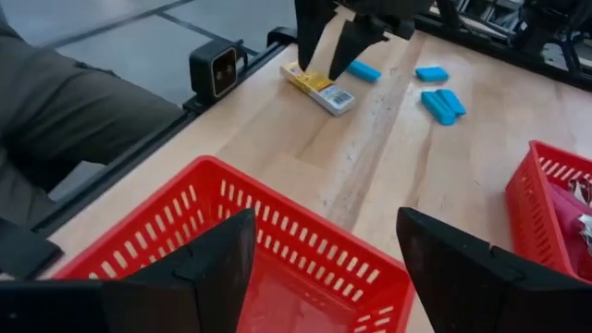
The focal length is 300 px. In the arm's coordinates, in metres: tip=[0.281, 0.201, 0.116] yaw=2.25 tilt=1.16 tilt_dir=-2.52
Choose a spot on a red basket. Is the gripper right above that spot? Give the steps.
Red basket: pixel (329, 286)
Going straight down, the gripper lands at: (288, 325)
Gap right in the picture ≈ 0.027 m
Gap up in the picture ≈ 0.023 m
Picture right, in the arm's axes = (cos(yaw), sin(yaw)) = (cos(2.25), sin(2.25)) = (-0.628, 0.778)
Picture up, in the arm's axes = (-sin(yaw), cos(yaw)) = (-0.778, -0.628)
Move = gap right · picture right + gap up · picture up = 0.027 · (-0.628, 0.778) + 0.023 · (-0.778, -0.628) = (-0.035, 0.007) m
Target = tip + move = (0.281, 0.201) + (-0.035, 0.007) = (0.246, 0.208) m
Length of the move = √((-0.035)² + 0.007²) = 0.036 m
Lined up (within 0.02 m)? 0.036 ≥ 0.02, so no
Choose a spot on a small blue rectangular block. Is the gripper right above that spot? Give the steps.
Small blue rectangular block: pixel (358, 68)
Going straight down, the gripper lands at: (288, 325)
Gap right in the picture ≈ 0.086 m
Gap up in the picture ≈ 0.326 m
Picture right, in the arm's axes = (cos(yaw), sin(yaw)) = (cos(2.25), sin(2.25)) = (-0.628, 0.778)
Picture up, in the arm's axes = (-sin(yaw), cos(yaw)) = (-0.778, -0.628)
Move = gap right · picture right + gap up · picture up = 0.086 · (-0.628, 0.778) + 0.326 · (-0.778, -0.628) = (-0.308, -0.138) m
Target = tip + move = (0.281, 0.201) + (-0.308, -0.138) = (-0.027, 0.063) m
Length of the move = √((-0.308)² + (-0.138)²) = 0.338 m
Lined up (within 0.02 m)? 0.338 ≥ 0.02, so no
